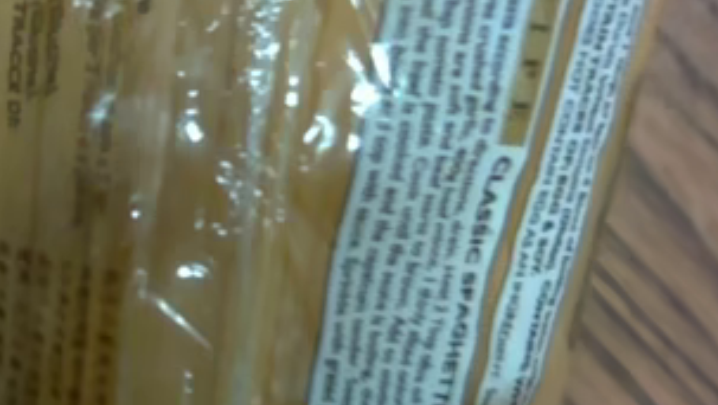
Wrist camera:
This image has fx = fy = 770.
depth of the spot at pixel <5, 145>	0.07 m
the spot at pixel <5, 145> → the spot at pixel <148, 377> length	0.03 m
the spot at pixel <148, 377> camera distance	0.08 m
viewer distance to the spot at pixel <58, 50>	0.07 m
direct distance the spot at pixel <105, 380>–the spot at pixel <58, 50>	0.03 m
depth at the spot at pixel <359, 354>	0.08 m
